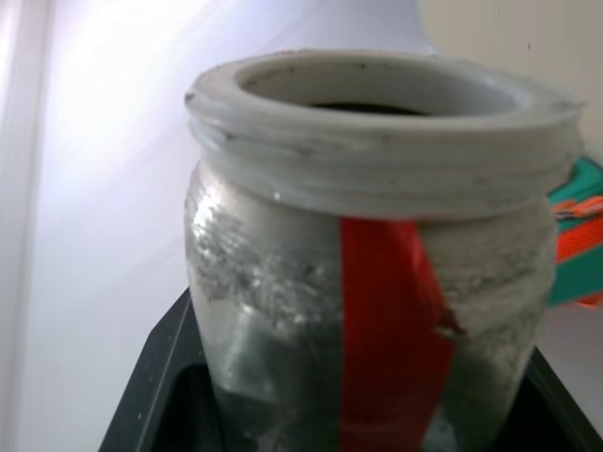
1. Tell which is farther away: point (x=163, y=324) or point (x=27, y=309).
I'd go with point (x=27, y=309).
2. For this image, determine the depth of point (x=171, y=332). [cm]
I'd say 6.7 cm.
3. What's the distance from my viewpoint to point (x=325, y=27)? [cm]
80.2 cm or so.
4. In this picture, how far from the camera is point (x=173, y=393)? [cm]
Roughly 5.7 cm from the viewpoint.
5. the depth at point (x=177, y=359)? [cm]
About 6.1 cm from the camera.
